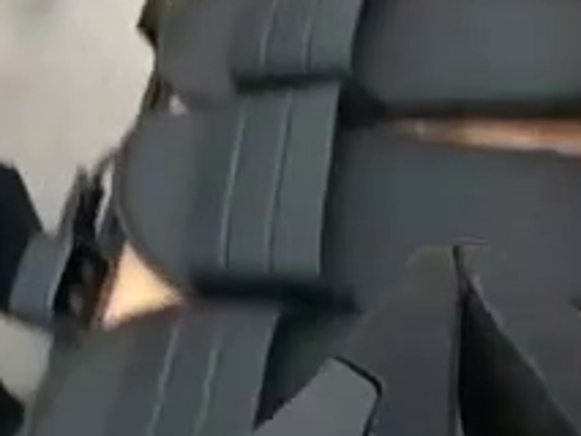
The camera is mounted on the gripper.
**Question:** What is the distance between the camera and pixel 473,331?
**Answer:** About 85 millimetres.

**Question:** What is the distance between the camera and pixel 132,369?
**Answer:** About 438 millimetres.

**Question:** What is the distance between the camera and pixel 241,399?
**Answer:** About 399 millimetres.

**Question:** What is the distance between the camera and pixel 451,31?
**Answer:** About 478 millimetres.

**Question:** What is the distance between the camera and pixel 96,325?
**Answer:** About 488 millimetres.

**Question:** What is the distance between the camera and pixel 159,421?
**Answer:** About 417 millimetres.

